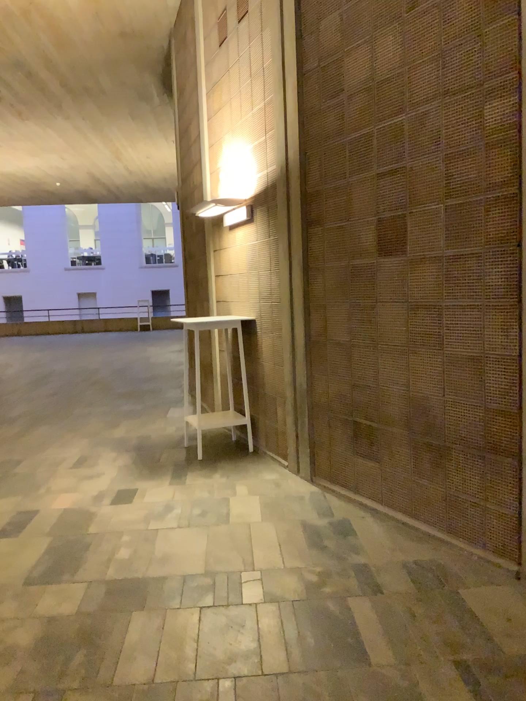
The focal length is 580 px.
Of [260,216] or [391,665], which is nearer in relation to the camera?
[391,665]

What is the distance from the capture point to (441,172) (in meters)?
2.98

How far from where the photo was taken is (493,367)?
2.82 m

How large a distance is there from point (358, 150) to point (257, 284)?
5.25ft

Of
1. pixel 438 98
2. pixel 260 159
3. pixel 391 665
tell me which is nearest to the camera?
pixel 391 665

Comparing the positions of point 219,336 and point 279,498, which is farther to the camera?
point 219,336

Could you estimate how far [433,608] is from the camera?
2.56m

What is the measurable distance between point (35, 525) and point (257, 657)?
6.28 ft

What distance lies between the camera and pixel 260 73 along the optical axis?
4.61 m

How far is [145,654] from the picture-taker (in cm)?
231

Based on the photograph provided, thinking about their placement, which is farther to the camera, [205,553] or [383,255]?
[383,255]

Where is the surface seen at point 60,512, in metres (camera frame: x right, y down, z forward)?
(-1.31, 1.10, 3.80)

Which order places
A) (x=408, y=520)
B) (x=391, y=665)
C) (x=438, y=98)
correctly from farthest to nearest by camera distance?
(x=408, y=520), (x=438, y=98), (x=391, y=665)

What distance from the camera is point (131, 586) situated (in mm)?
2824

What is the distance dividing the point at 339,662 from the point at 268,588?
1.99ft

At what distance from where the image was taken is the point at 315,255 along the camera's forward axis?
401 centimetres

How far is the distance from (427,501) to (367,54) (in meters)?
2.57

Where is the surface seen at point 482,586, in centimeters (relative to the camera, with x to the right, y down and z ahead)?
(103, 114, 274)

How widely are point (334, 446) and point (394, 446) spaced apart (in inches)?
24.1

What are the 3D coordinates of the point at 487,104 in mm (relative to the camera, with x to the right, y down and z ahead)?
(1049, -1110, 2713)

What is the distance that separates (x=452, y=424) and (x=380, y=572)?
83 centimetres

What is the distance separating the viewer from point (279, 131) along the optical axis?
4234mm

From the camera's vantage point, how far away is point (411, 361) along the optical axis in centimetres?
328
